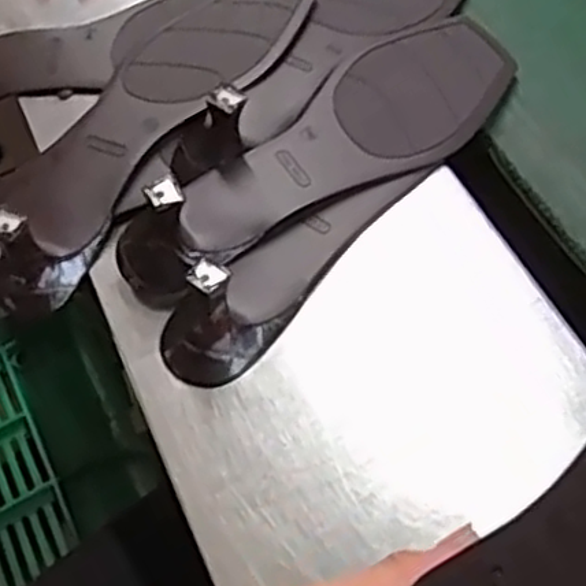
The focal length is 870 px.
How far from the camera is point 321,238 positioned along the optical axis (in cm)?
44.5

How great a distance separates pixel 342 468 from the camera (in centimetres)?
38.8

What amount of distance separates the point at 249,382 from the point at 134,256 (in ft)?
0.30

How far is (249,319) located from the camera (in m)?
0.42

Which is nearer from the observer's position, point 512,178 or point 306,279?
point 306,279

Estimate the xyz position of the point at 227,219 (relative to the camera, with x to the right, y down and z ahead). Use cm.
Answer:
(-3.3, -3.7, 44.2)

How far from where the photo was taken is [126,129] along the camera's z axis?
1.569 feet

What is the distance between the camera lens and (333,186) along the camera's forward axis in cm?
45.1

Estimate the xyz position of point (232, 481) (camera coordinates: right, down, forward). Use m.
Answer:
(-0.028, 0.084, 0.392)

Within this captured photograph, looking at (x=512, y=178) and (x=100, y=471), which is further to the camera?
(x=100, y=471)

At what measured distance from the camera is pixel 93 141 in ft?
1.58

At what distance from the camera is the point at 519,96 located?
508mm

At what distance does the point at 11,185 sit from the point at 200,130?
0.12 m

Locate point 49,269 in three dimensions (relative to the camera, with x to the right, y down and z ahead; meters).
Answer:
(-0.126, -0.012, 0.446)

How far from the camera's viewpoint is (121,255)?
450 mm

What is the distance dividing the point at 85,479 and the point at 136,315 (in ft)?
0.89

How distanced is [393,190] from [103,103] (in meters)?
0.18

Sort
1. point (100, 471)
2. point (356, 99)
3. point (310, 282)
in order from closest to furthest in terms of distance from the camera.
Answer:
point (310, 282), point (356, 99), point (100, 471)

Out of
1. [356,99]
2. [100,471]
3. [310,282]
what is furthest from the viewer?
[100,471]

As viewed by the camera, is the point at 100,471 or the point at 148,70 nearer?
the point at 148,70

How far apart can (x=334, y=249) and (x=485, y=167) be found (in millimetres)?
107

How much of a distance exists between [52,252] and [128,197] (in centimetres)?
5.0

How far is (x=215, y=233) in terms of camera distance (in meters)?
0.44
